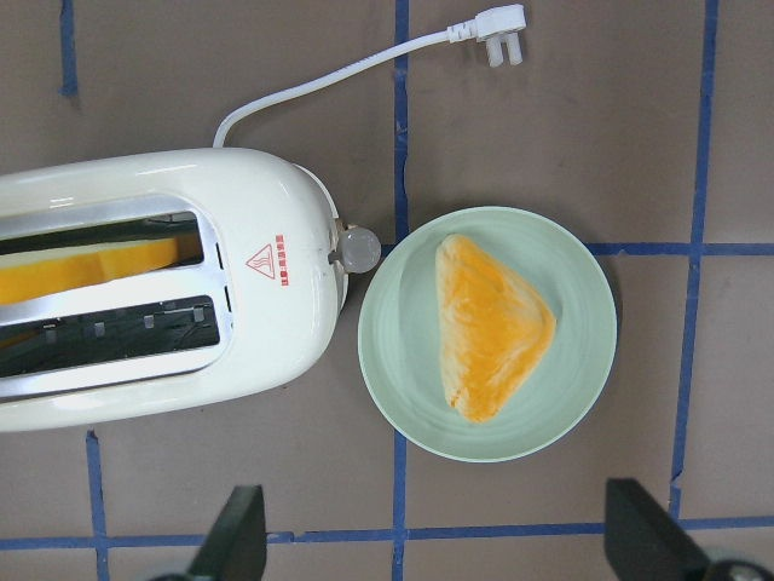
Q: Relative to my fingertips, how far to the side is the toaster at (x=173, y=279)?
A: left: 11.9cm
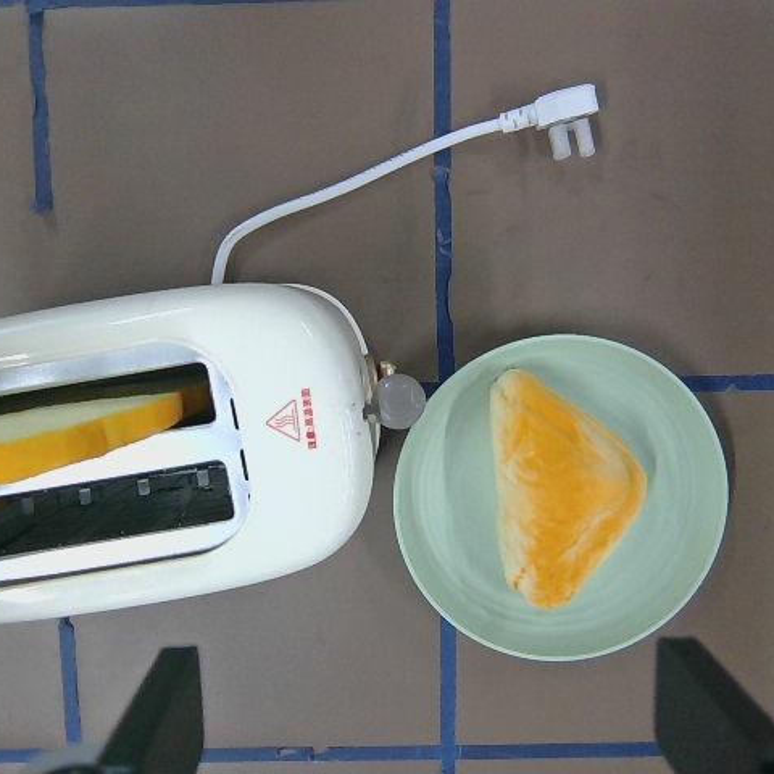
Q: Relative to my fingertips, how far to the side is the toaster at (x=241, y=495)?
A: left: 6.5cm
